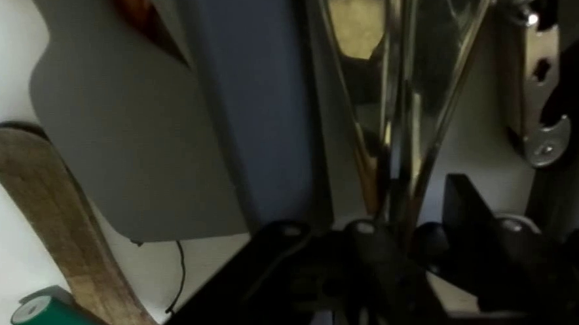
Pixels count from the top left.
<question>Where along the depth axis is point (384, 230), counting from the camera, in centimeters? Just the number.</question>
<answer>12.4</answer>
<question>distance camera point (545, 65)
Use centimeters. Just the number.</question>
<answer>13.4</answer>
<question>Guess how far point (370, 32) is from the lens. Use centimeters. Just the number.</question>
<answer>13.1</answer>
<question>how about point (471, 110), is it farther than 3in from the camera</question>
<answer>yes</answer>
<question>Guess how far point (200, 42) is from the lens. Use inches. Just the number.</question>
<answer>4.0</answer>
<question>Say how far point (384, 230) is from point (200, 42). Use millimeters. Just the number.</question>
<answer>65</answer>
